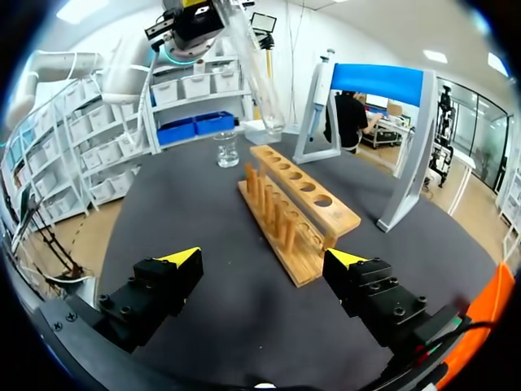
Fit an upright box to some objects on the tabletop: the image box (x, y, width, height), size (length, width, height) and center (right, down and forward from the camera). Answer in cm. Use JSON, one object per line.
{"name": "wooden test tube rack", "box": [239, 146, 122, 141], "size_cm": [27.7, 6.9, 8.6], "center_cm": [2.0, -0.4, 26.8]}

